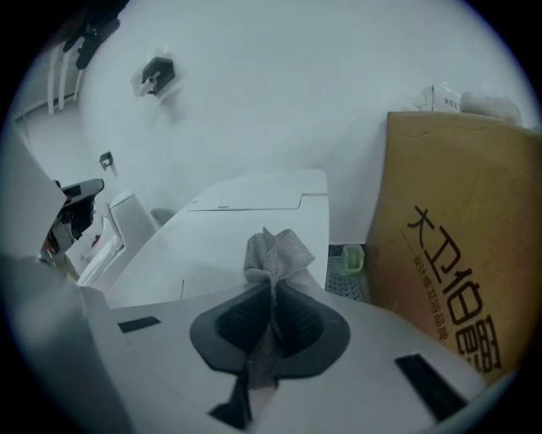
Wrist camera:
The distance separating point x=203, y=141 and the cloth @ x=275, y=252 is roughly 58.0 centimetres.
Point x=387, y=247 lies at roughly 35.2 centimetres from the camera.
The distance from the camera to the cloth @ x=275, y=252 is 12.5 centimetres.
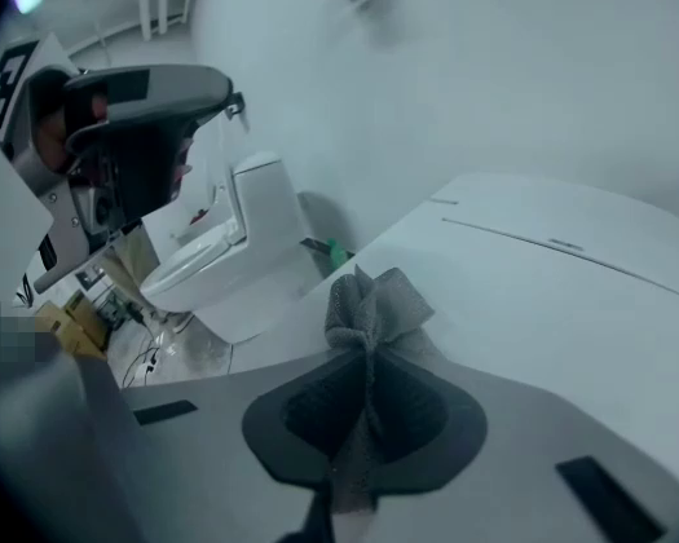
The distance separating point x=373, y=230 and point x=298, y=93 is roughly 66.3 centimetres.
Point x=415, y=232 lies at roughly 21.5 centimetres from the camera.
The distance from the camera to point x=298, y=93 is 61.0 centimetres.
